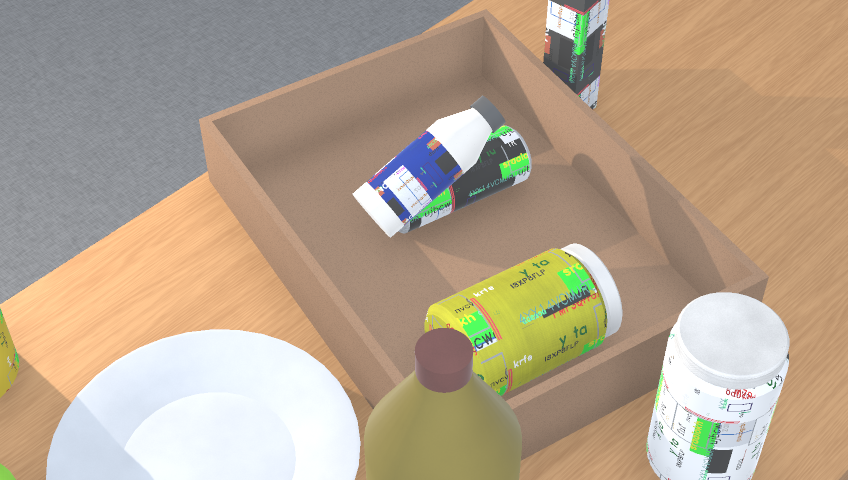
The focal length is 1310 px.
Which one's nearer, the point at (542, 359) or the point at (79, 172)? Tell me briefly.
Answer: That's the point at (542, 359).
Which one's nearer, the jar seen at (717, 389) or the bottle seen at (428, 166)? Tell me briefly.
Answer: That's the jar.
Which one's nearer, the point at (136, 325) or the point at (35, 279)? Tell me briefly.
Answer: That's the point at (136, 325).
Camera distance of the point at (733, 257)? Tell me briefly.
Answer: About 40.8 inches from the camera.
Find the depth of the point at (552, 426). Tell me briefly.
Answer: Looks like 38.8 inches.
